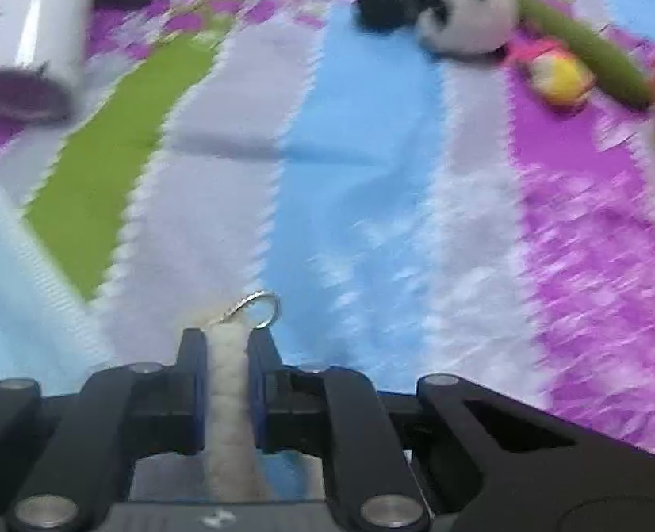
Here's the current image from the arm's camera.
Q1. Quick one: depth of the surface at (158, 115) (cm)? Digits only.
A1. 27.5

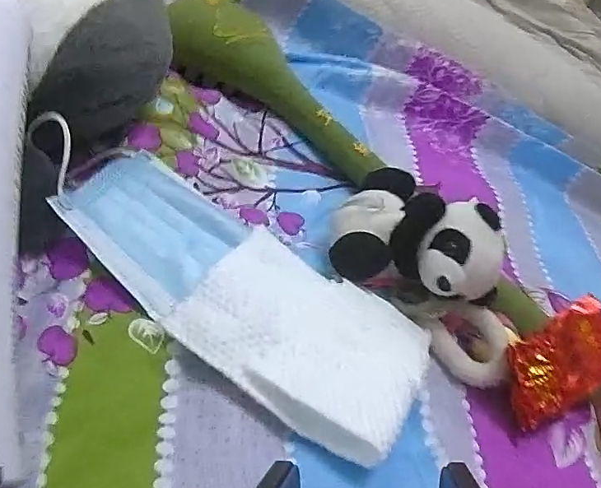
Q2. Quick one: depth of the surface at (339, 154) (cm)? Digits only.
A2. 43.1

